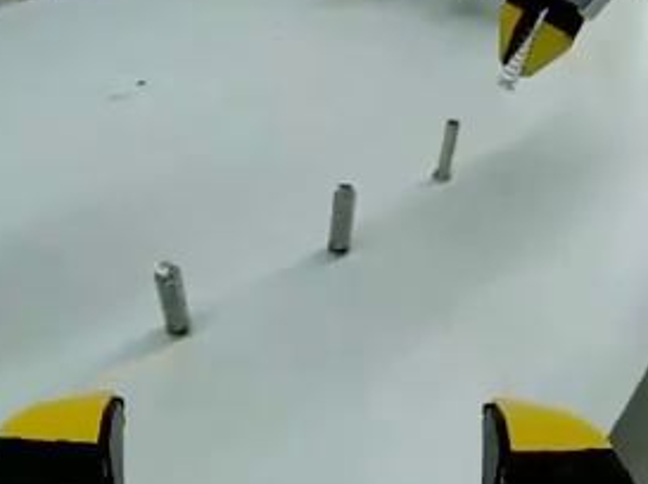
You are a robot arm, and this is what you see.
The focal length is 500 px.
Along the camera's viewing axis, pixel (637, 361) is 30 centimeters out.
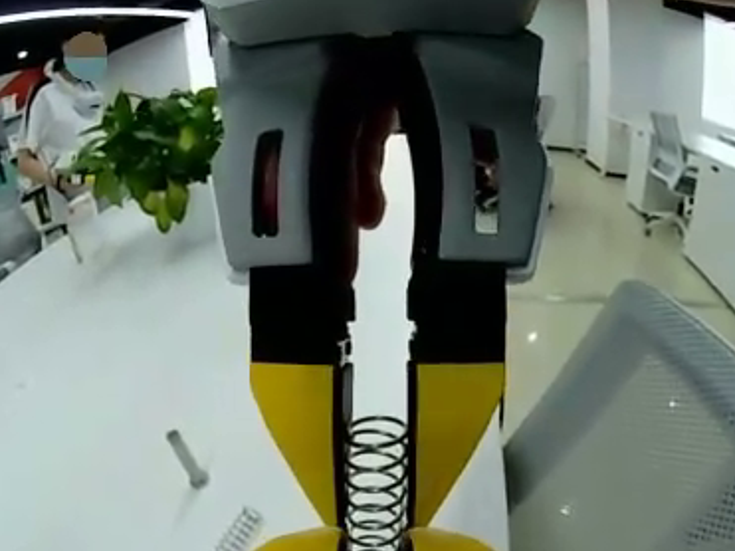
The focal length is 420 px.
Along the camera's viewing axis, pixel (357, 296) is 54 centimeters out.
